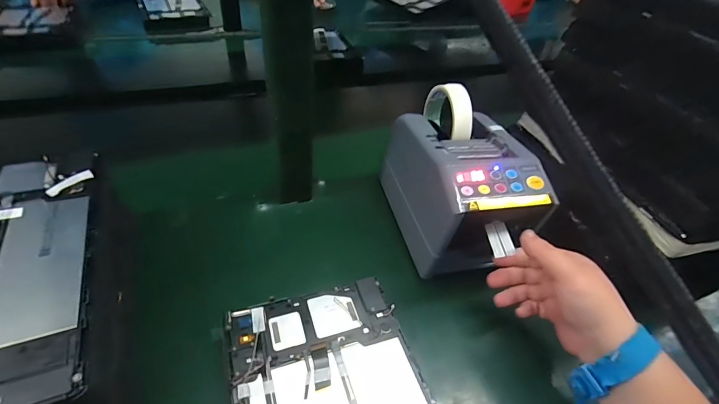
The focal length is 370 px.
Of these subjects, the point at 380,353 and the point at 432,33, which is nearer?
the point at 380,353

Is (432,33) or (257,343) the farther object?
(432,33)

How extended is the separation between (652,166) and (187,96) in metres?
0.811

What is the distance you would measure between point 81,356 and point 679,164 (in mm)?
515

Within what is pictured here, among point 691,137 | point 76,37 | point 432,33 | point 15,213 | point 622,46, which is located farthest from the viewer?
point 432,33

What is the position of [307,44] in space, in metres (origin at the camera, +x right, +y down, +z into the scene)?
(-0.049, -0.149, 0.346)

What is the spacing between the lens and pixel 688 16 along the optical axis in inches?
13.21

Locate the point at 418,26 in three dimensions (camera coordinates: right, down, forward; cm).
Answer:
(18.7, -55.9, 116.8)

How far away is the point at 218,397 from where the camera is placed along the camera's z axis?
30.7 cm

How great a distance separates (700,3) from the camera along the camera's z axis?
1.076ft

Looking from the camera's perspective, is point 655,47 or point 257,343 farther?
point 655,47

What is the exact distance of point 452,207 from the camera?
321 mm

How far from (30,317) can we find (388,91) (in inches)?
48.96

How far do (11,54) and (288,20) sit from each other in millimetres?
851

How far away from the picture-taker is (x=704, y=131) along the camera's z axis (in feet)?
1.112

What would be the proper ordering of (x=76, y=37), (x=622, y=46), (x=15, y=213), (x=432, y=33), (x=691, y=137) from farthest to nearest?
(x=432, y=33), (x=76, y=37), (x=622, y=46), (x=691, y=137), (x=15, y=213)

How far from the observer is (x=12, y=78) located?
87.2cm

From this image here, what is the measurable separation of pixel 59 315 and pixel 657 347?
1.348 feet

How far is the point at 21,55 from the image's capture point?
0.821 m

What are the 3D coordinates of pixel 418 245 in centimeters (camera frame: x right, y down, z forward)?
(6.4, 4.7, 39.5)

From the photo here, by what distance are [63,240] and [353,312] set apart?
237 millimetres

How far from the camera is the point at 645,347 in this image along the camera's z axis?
0.267 meters

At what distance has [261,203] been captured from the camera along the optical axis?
46.2cm
